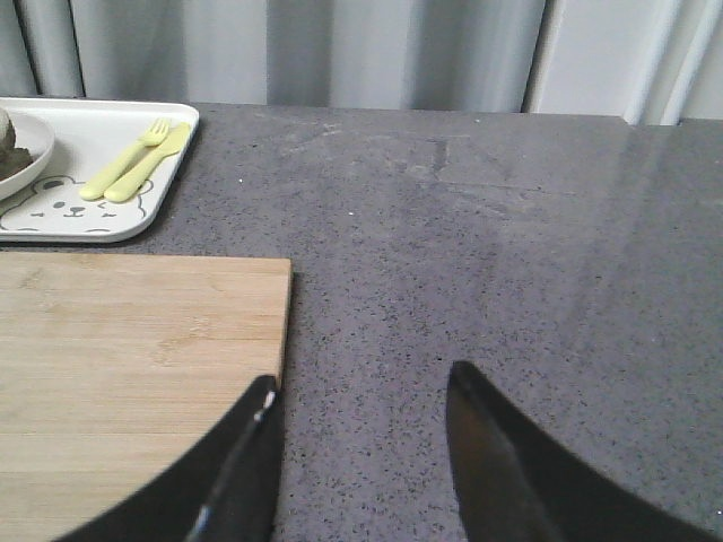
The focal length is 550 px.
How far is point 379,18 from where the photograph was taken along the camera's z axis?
2.140 ft

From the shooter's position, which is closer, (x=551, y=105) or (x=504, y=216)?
(x=504, y=216)

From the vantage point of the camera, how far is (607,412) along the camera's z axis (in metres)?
0.332

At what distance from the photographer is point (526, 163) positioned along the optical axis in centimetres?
59.3

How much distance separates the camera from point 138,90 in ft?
2.331

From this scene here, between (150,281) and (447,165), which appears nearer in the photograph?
(150,281)

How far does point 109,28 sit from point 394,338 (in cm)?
52.9

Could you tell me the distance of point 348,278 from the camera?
423 millimetres

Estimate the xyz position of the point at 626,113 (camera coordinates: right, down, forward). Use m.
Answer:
(0.332, -0.179, 0.694)

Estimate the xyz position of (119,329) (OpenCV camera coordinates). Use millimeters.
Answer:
(-147, 44, 345)

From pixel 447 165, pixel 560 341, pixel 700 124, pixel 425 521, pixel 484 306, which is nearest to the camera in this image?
pixel 425 521

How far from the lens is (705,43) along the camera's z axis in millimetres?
632

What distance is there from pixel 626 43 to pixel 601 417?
500 millimetres

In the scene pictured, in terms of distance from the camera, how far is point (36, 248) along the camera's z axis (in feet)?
1.412

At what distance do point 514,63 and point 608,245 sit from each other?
30.4 centimetres

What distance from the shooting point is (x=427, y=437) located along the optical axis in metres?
0.313

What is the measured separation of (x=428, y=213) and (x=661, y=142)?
33.3 cm

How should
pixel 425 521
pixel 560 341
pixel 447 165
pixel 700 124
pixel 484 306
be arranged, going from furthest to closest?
pixel 700 124 → pixel 447 165 → pixel 484 306 → pixel 560 341 → pixel 425 521

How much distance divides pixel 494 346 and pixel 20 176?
407 millimetres

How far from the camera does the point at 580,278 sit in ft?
1.431

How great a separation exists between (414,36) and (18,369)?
541mm

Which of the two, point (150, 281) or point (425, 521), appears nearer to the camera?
point (425, 521)

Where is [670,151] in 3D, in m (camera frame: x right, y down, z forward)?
(0.350, -0.119, 0.629)
